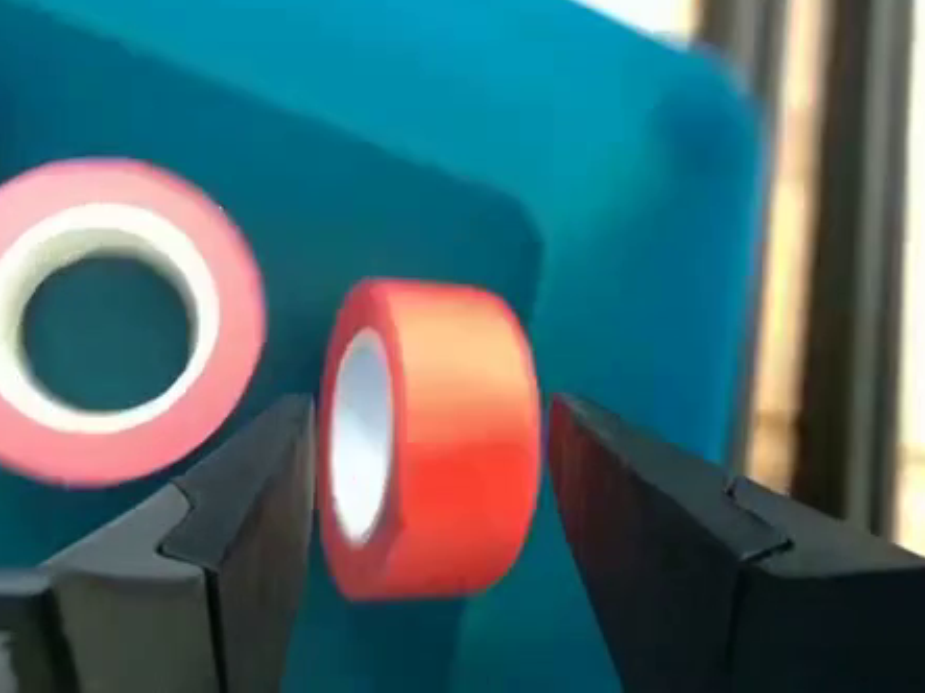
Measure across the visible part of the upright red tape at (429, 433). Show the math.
True size ≈ 5.3 cm
Edges: (430, 284), (430, 598)
Size in the image = 598 - 284 = 314 px
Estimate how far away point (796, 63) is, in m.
0.21
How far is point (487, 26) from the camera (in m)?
0.13
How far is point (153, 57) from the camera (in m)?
0.16
